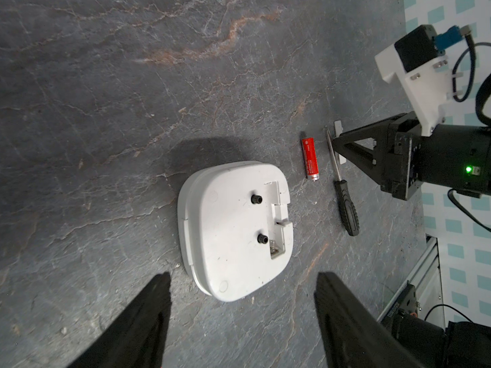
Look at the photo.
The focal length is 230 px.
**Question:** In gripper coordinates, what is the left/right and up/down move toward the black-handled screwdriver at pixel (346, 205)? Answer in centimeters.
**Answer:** right: 14.3 centimeters / down: 10.0 centimeters

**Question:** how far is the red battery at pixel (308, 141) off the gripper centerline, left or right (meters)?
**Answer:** right: 0.079 meters

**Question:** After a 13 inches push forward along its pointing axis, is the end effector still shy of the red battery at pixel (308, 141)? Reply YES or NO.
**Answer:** NO

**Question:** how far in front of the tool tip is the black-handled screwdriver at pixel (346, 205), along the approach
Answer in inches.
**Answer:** about 7.2 inches

